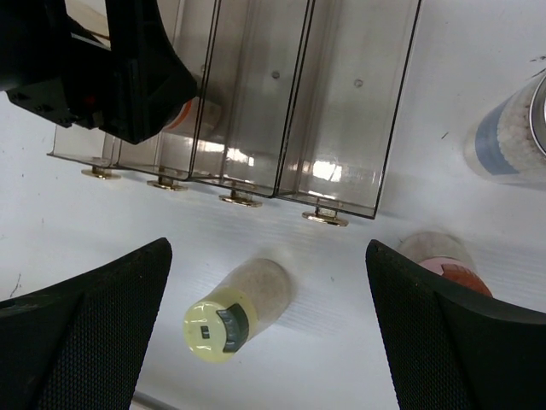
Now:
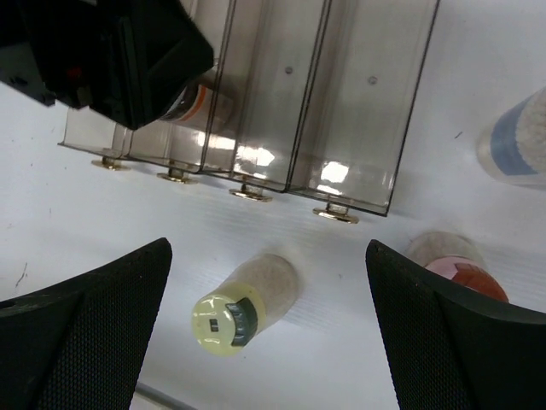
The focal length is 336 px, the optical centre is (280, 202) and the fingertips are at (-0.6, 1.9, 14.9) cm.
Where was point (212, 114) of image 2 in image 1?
[199, 120]
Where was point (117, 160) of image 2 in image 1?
[107, 169]
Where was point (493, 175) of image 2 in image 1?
[479, 174]
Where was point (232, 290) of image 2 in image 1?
[223, 296]
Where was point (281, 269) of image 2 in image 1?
[273, 273]
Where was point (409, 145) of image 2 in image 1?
[395, 147]
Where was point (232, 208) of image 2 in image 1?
[222, 214]
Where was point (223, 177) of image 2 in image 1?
[212, 183]
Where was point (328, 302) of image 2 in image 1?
[321, 305]
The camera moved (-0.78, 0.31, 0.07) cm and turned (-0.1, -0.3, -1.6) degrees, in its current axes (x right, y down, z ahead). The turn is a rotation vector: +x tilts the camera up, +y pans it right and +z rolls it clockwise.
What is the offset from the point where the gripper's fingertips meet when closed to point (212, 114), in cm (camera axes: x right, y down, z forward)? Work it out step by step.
In image 1: (199, 120)
Lens distortion: small
Corrected for the turn = (199, 120) rotated by (0.1, 0.3, 1.6) degrees = (203, 117)
Disparity in x = 203 − 212 = -9 px, too small to triangulate
Depth ≈ 31.1 cm
Right of the camera = (x − centre x) × depth / focal length = (212 − 280) × 31.1 / 336 = -6.3 cm
Down from the camera = (y − centre y) × depth / focal length = (114 − 202) × 31.1 / 336 = -8.1 cm
Offset = (right, down, depth) − fingertips = (-6.3, -8.1, 31.1) − (-0.6, 1.9, 14.9) = (-5.7, -10.0, 16.2) cm
Between the fingers? no
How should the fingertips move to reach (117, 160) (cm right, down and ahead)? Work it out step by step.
In image 1: (107, 169)
Lens distortion: small
Corrected for the turn = (107, 169) rotated by (0.1, 0.3, 1.6) degrees = (110, 164)
Disparity in x = 110 − 117 = -7 px, too small to triangulate
Depth ≈ 31.6 cm
Right of the camera ≈ -15.5 cm
Down from the camera ≈ -4.0 cm
Offset = (right, down, depth) − fingertips = (-15.5, -4.0, 31.6) − (-0.6, 1.9, 14.9) = (-14.9, -5.9, 16.7) cm
Between the fingers? no
